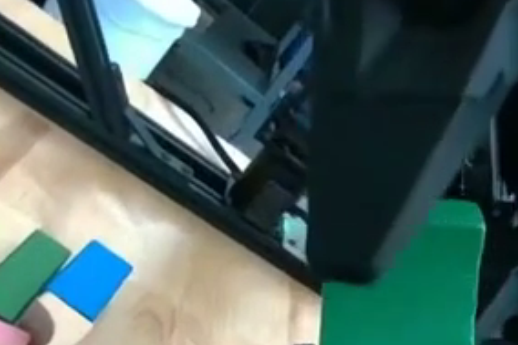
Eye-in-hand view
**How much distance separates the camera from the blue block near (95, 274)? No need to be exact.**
34 cm.

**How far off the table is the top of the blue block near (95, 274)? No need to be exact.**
3 cm.

